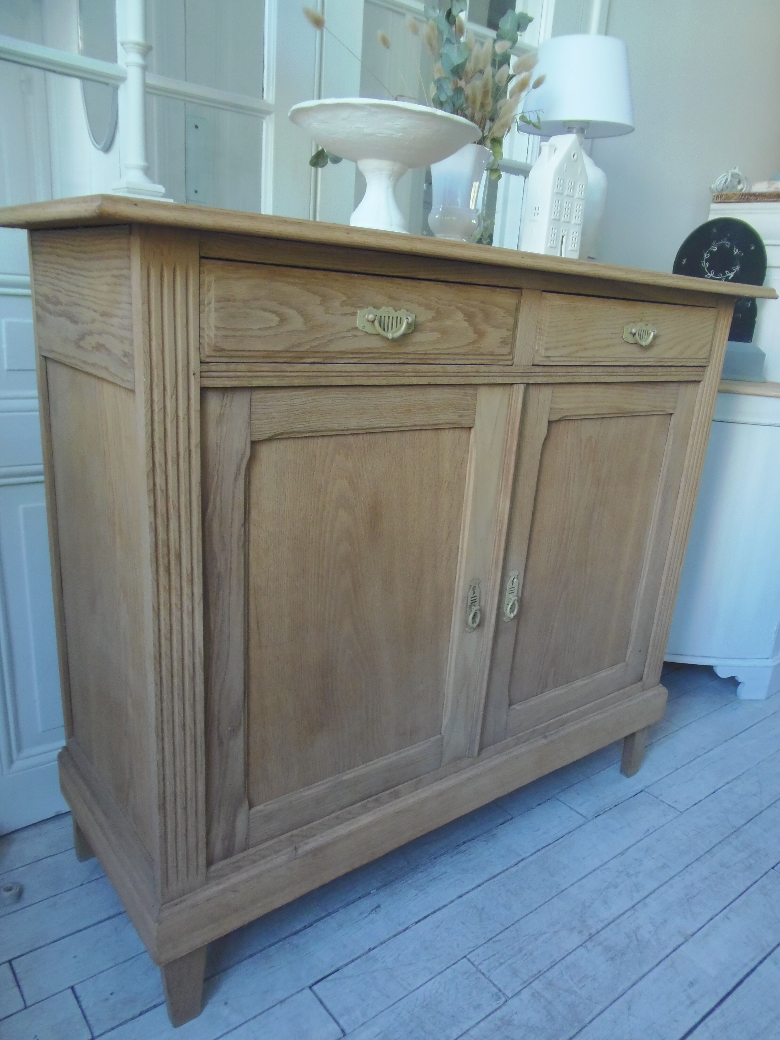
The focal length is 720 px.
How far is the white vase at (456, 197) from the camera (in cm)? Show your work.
Edge pixels: (468, 144), (448, 239)
Actual size ≈ 14.5 cm
Size in pixels = sqrt((468 - 448)^2 + (239 - 144)^2) = 97 px
Depth = focal length * actual size / size in pixels = 720 * 14.5 / 97 = 107.6 cm
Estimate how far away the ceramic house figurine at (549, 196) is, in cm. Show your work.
Edge pixels: (564, 134), (548, 254)
Actual size ≈ 19.1 cm
Size in pixels = sqrt((564 - 548)^2 + (254 - 134)^2) = 121 px
Depth = focal length * actual size / size in pixels = 720 * 19.1 / 121 = 113.7 cm
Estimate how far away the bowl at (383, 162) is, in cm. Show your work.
Edge pixels: (295, 123), (475, 124)
Actual size ≈ 23.2 cm
Size in pixels = sqrt((475 - 295)^2 + (124 - 123)^2) = 180 px
Depth = focal length * actual size / size in pixels = 720 * 23.2 / 180 = 92.8 cm
